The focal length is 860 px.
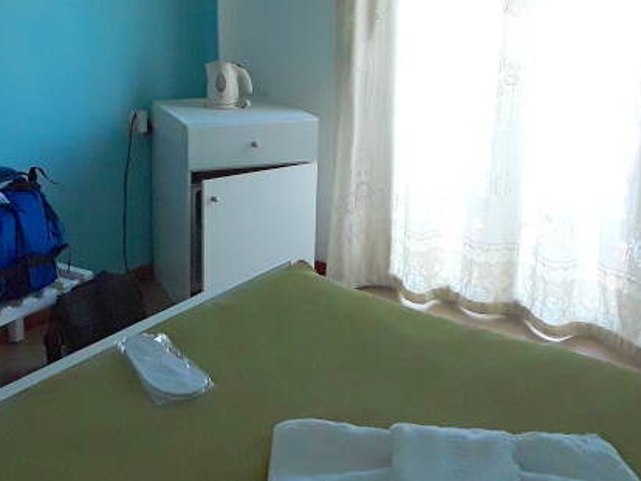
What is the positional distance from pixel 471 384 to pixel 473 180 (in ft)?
5.19

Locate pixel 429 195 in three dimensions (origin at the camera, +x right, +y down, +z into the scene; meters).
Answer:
(0.41, -0.17, 3.32)

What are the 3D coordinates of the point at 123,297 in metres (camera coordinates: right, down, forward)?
(-0.61, 0.18, 2.68)

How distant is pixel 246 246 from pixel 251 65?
869 millimetres

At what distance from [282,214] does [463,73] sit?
0.84 meters

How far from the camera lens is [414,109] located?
10.7 ft

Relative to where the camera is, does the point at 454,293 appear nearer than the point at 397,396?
No

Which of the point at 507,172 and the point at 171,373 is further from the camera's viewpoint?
the point at 507,172

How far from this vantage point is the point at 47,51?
2910 mm

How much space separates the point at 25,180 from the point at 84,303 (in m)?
0.46

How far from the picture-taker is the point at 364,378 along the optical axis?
1750 millimetres

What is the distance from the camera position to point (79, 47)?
303 centimetres

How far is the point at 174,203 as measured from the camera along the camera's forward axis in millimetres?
3207

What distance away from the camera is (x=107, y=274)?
2.70 metres

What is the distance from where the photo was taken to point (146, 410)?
159cm

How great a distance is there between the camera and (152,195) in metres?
3.49

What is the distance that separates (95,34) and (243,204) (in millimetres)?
831

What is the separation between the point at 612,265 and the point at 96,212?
74.2 inches

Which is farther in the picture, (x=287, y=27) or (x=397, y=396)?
(x=287, y=27)

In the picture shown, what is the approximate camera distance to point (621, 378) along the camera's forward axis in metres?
1.78

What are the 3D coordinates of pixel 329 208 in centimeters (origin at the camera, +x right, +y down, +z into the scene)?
(3, -14, 364)
